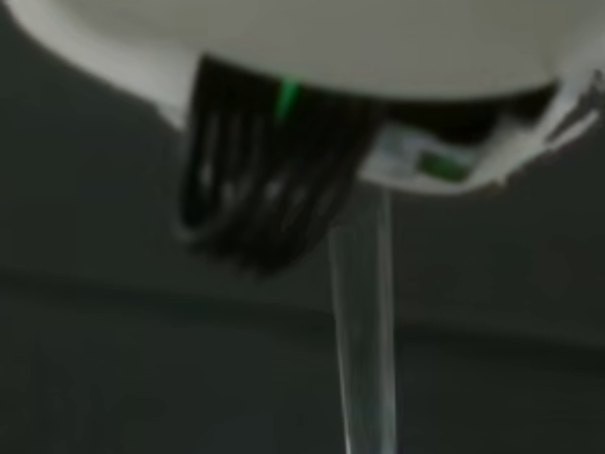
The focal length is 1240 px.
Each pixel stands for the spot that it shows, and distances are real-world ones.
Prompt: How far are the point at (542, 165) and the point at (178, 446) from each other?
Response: 294mm

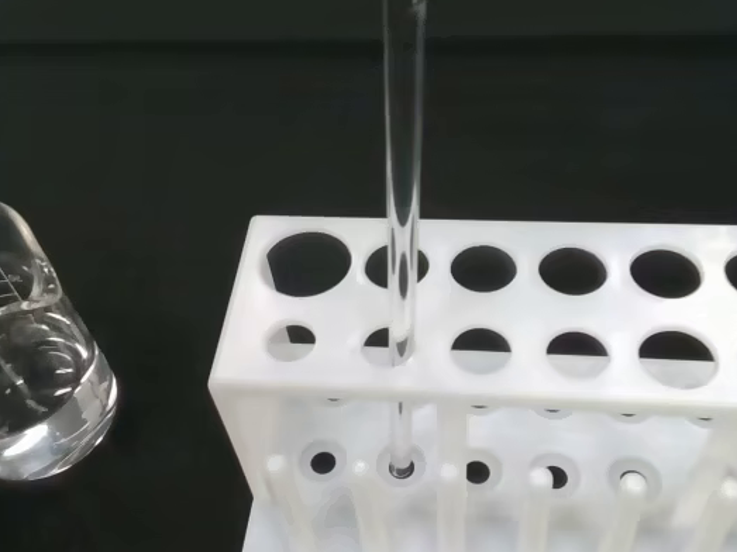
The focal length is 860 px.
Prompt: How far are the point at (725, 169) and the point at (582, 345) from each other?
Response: 132mm

